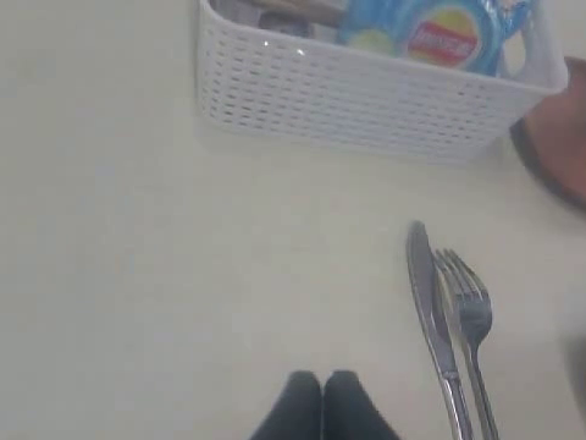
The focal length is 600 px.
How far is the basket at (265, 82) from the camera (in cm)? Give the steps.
Real span ≈ 22.2 cm
Opposite edges: (198, 81), (567, 81)
Span in the image = 567 - 198 = 369 px
Distance from the camera = focal length * real span / span in the image = 600 * 22.2 / 369 = 36.1 cm
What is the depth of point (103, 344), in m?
0.308
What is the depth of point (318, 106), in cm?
36.4
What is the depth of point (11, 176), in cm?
33.3
